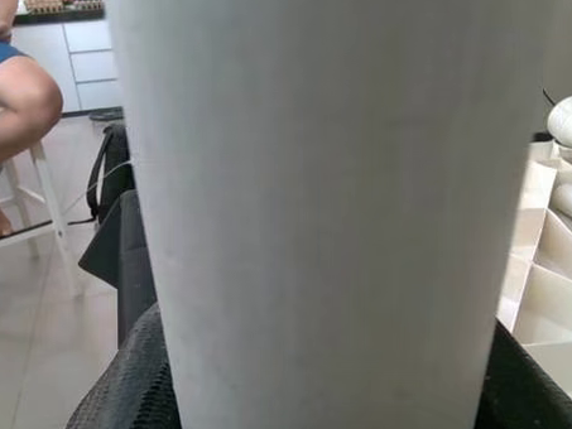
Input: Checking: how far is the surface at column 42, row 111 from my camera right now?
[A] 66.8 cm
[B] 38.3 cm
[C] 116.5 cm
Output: C
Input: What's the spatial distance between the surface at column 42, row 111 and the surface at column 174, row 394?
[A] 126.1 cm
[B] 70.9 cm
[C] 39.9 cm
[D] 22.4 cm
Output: A
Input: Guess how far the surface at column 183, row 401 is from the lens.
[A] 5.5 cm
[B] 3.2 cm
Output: A
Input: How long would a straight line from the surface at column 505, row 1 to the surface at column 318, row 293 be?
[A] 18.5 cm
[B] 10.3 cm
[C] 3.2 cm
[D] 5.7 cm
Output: C
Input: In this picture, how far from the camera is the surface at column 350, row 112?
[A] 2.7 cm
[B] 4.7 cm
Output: B
